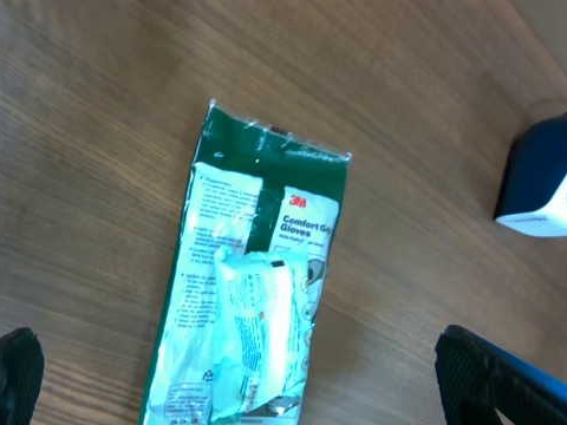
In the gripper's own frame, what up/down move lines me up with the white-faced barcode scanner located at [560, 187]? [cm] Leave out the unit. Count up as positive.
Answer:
-6.2
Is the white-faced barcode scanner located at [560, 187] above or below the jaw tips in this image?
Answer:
above
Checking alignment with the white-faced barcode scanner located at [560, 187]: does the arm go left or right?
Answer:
right
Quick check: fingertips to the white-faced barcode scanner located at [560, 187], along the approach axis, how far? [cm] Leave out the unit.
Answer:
26.0
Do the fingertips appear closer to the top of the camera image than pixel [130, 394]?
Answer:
yes
